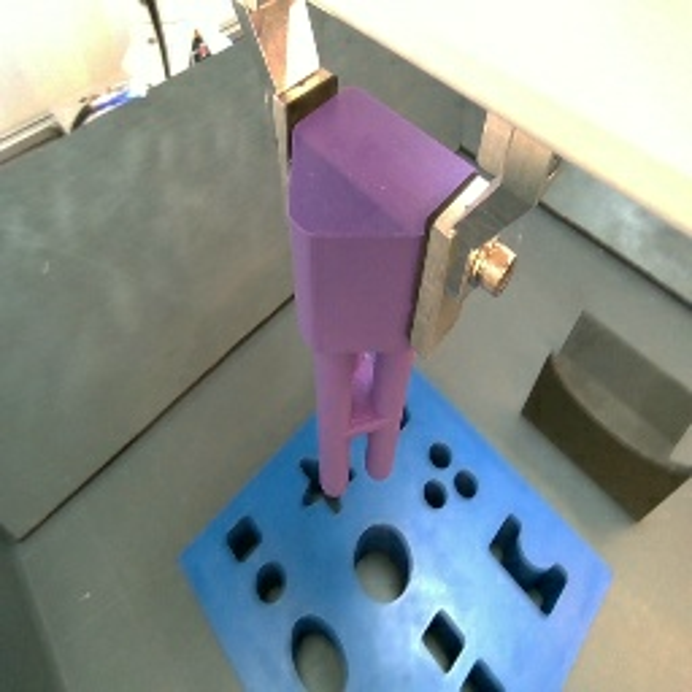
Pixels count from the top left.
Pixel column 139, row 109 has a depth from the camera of 34 cm.
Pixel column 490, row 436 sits 41 cm from the camera.
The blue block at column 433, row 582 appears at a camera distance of 30 cm.
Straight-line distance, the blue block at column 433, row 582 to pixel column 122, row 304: 30 cm.
